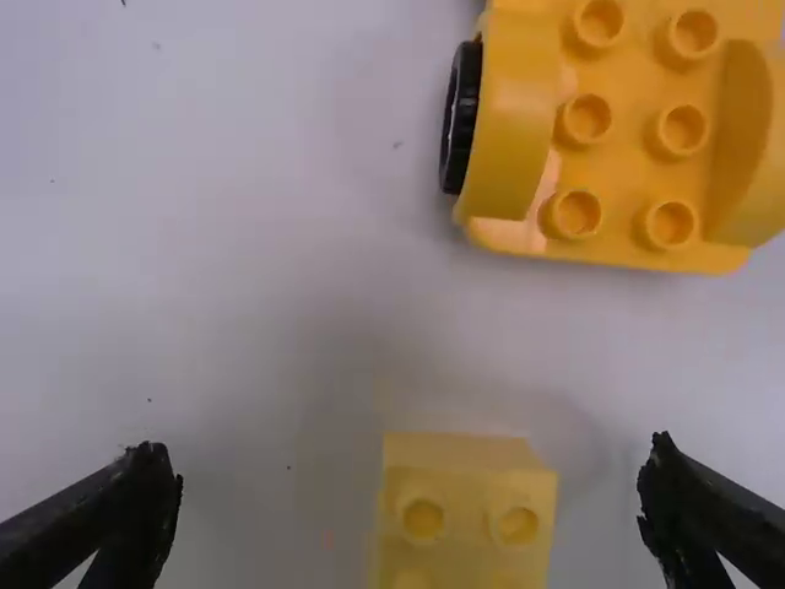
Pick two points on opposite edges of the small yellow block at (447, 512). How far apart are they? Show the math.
Real size ≈ 3.1 cm
Endpoints: (378, 508), (555, 519)
Apparent size = √((555 − 378)² + (519 − 508)²) = 177 px
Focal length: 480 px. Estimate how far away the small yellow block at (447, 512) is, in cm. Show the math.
Distance from the camera = focal length × real size ÷ apparent size = 480 × 3.1 ÷ 177 = 8.4 cm
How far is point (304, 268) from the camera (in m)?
0.103
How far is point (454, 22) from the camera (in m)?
0.102
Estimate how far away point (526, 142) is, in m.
0.074
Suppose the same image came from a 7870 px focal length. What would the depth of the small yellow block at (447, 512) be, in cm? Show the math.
Distance from the camera = focal length × real size ÷ apparent size = 7870 × 3.1 ÷ 177 = 137.8 cm
